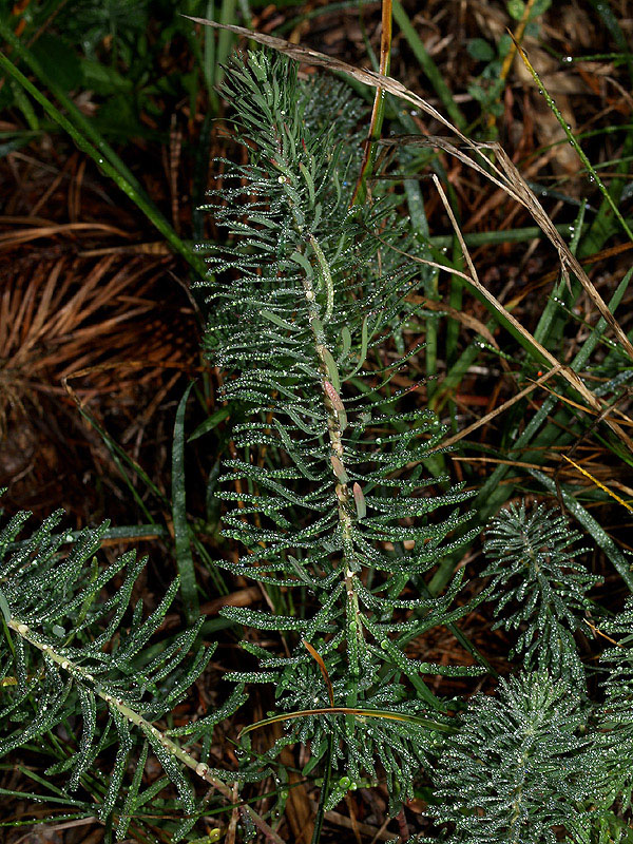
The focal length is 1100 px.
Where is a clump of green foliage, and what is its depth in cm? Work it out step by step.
Position in the image: (328, 427)
Edge pixels: (281, 58), (397, 802)
Apparent span = √((397 - 281)² + (802 - 58)²) = 753 px
Physical span ≈ 22.2 cm
Depth = focal length · physical span / apparent span = 1100 · 22.2 / 753 = 32.4 cm
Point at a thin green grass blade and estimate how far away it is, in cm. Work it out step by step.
Position in the image: (183, 517)
Edge pixels: (189, 384), (189, 622)
Apparent span = 622 - 384 = 238 px
Physical span ≈ 8.5 cm
Depth = focal length · physical span / apparent span = 1100 · 8.5 / 238 = 39.3 cm
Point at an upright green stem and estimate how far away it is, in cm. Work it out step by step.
Position in the image: (338, 468)
Edge pixels: (312, 237), (353, 703)
Apparent span = √((353 - 312)² + (703 - 237)²) = 468 px
Physical span ≈ 13.2 cm
Depth = focal length · physical span / apparent span = 1100 · 13.2 / 468 = 31.0 cm
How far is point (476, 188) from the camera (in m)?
0.498
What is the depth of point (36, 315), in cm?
49.2
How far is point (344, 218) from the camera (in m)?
0.319
